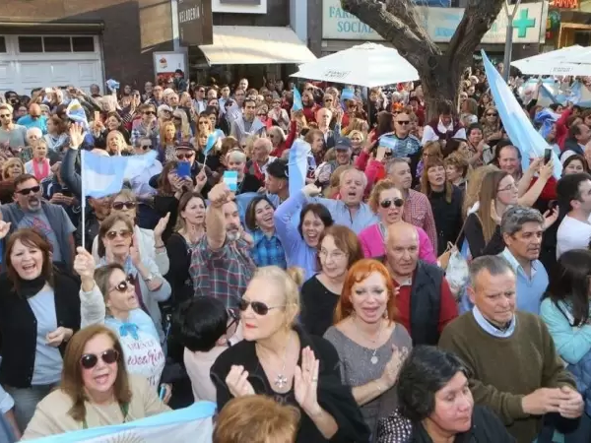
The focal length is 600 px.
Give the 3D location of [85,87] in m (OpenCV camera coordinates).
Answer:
(-6.82, -4.36, 19.32)

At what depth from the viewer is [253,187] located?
21.3 feet

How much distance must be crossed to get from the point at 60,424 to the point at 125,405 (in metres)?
0.30

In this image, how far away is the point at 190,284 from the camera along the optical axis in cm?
458

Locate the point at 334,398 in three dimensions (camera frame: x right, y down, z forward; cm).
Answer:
(16, 74, 251)

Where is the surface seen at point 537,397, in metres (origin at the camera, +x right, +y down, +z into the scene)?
(1.07, 0.78, 2.64)

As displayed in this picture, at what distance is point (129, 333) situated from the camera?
3337mm

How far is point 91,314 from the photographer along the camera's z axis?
128 inches

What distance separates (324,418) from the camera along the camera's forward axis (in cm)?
244

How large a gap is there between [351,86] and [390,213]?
11966 mm

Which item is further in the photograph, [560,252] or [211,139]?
[211,139]

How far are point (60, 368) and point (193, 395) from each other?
817 millimetres

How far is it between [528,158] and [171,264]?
3643mm

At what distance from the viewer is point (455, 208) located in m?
5.55

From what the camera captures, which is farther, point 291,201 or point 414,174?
point 414,174

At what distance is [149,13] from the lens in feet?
63.9

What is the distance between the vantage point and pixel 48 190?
20.4ft

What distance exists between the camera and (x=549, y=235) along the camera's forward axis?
190 inches

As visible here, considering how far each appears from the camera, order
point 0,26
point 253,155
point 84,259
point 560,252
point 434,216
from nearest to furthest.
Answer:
point 84,259 < point 560,252 < point 434,216 < point 253,155 < point 0,26

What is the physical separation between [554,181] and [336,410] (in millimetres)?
3942

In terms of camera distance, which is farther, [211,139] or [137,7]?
[137,7]

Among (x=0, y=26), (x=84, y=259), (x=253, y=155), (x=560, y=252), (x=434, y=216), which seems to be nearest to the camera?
(x=84, y=259)

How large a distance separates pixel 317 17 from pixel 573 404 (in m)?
22.0
